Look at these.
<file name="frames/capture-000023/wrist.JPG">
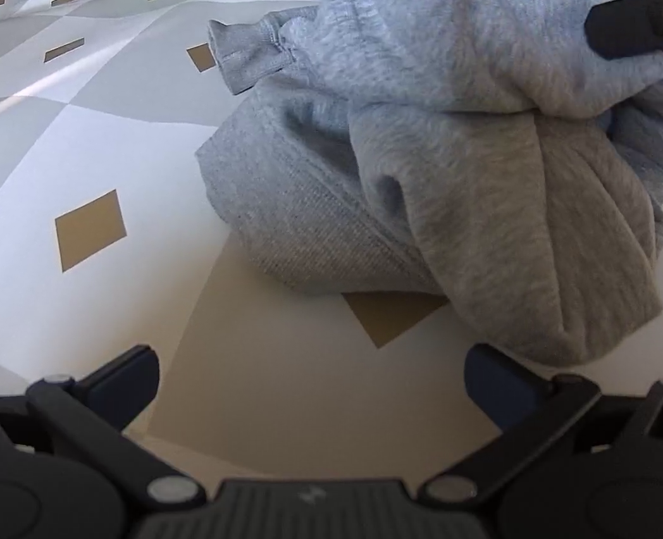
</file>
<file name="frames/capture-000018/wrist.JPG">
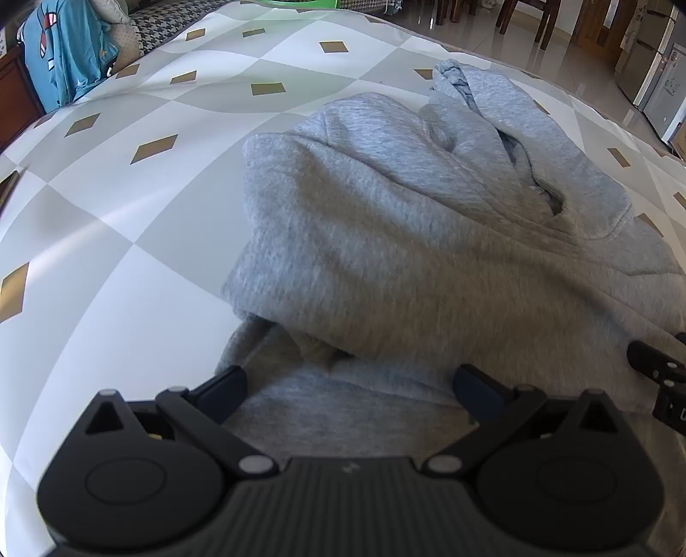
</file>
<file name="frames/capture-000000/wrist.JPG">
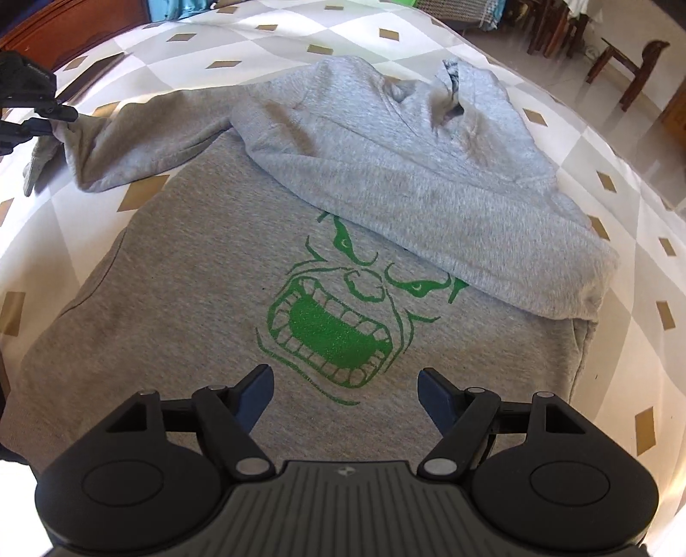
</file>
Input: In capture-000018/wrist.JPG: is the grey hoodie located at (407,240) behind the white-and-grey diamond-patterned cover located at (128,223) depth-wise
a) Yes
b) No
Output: b
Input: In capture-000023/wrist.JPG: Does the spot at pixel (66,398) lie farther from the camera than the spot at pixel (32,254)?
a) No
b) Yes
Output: a
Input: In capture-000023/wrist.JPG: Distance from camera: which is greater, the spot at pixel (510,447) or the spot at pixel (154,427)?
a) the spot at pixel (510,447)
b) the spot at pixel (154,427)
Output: b
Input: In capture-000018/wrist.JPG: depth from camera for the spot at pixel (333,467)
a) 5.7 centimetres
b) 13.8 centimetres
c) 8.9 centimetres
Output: a
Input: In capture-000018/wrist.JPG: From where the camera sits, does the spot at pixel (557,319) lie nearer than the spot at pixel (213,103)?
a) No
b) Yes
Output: b
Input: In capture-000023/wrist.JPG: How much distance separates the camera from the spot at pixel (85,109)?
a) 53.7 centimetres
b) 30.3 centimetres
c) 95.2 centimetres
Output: b
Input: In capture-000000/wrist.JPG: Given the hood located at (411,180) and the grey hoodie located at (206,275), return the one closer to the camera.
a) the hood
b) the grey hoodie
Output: b
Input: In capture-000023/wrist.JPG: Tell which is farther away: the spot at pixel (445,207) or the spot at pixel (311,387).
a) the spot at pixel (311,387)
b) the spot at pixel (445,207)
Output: a
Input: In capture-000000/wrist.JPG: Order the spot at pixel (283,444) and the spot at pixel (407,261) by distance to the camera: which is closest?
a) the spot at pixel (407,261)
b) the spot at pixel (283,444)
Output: b
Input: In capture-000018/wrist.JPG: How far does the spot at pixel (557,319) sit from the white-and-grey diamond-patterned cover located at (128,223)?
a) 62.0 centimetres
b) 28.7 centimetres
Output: b
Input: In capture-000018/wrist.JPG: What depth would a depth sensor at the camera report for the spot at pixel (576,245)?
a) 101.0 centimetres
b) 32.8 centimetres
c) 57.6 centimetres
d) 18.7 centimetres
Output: d
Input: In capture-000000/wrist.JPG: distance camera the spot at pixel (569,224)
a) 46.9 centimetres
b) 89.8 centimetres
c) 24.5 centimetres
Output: c
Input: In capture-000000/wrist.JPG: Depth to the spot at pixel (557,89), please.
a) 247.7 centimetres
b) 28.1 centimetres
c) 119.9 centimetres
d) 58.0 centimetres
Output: c
